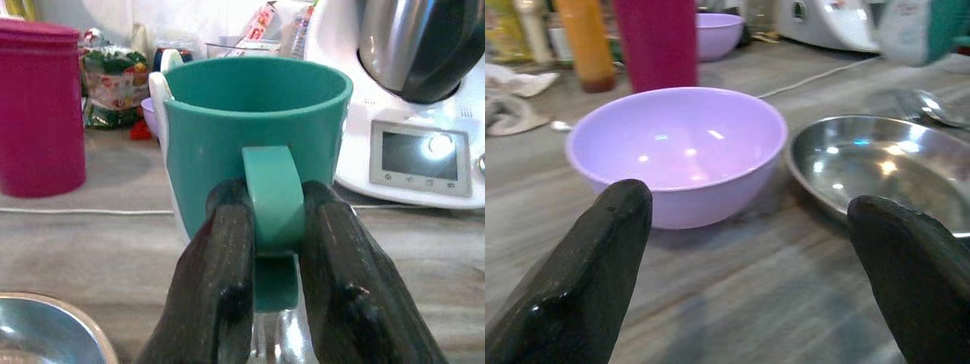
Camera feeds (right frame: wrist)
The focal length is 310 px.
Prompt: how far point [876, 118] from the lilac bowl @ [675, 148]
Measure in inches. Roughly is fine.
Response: Close to 7 inches.

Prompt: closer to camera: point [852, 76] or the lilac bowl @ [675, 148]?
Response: the lilac bowl @ [675, 148]

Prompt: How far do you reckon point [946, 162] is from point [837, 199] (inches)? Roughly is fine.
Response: Just about 4 inches.

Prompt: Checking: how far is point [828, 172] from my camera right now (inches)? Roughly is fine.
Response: It's roughly 10 inches from the lens.

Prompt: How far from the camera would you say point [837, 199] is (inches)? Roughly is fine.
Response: Estimated at 9 inches.

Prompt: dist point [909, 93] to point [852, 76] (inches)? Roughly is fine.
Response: I get 4 inches.

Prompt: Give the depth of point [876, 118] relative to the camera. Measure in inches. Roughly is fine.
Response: The camera is 11 inches from point [876, 118].

